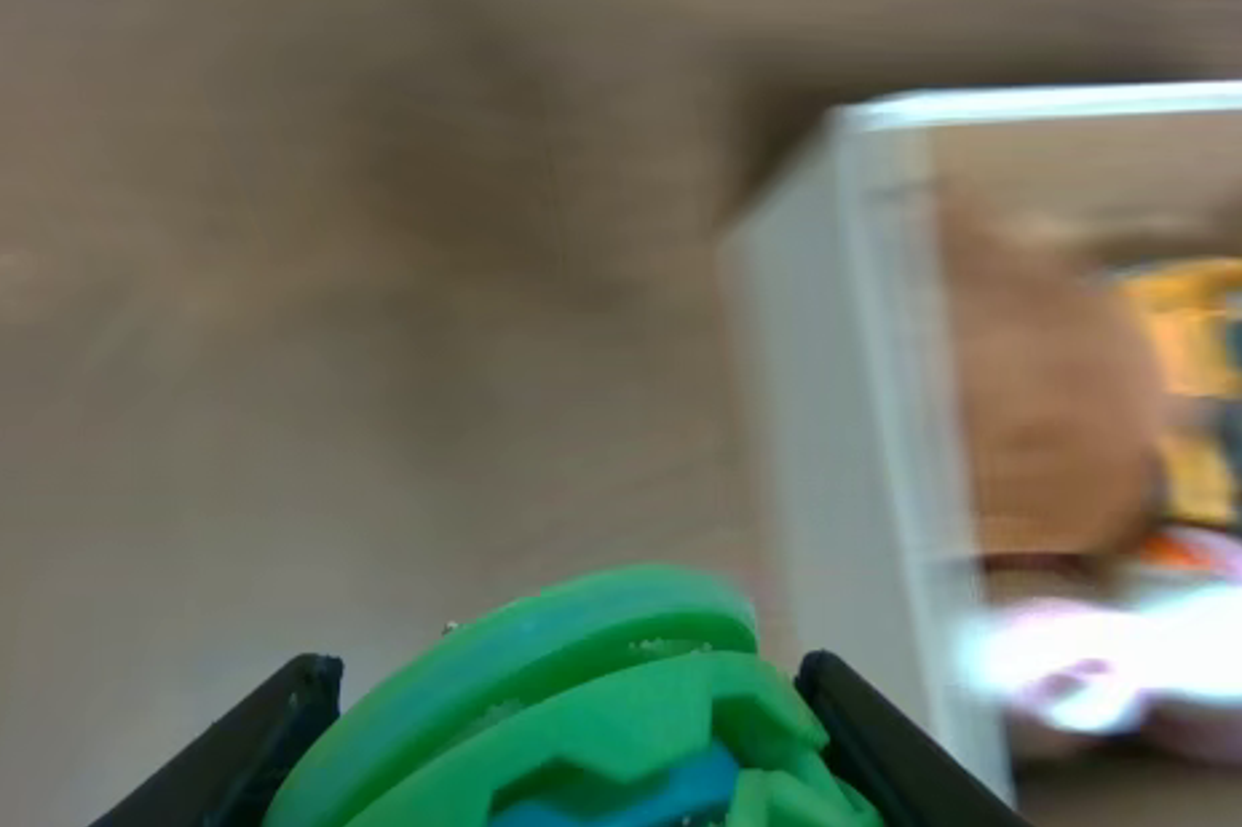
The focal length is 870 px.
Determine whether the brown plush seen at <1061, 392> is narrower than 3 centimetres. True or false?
False

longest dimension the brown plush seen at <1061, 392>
Roughly 8.5 centimetres

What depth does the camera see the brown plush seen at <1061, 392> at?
Roughly 21.5 centimetres

